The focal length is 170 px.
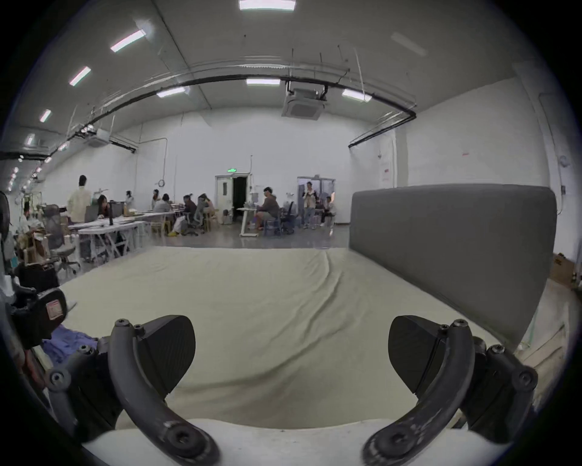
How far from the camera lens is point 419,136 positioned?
17.274 ft

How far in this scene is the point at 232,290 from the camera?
27.79 inches

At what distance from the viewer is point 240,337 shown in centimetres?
42.9

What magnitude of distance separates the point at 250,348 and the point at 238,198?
23.233ft

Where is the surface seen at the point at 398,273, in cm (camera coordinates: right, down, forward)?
(61.0, 22.7, 84.3)

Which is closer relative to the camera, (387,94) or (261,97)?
(387,94)

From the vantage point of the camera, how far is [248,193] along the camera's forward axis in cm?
680.7

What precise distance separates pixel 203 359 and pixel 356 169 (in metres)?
8.316

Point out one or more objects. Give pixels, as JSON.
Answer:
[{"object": "shirt", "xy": [67, 342]}]

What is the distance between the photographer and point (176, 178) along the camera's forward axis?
6.166 metres

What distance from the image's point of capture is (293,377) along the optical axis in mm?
302

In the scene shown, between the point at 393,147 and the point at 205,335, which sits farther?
the point at 393,147

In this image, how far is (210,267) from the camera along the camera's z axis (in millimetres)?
947

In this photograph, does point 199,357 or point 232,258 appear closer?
point 199,357

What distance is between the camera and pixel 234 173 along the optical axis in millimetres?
6590

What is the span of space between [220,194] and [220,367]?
7220mm

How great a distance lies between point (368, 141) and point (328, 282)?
28.142ft

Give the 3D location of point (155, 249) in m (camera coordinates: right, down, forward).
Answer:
(-1.190, 0.146, 1.206)
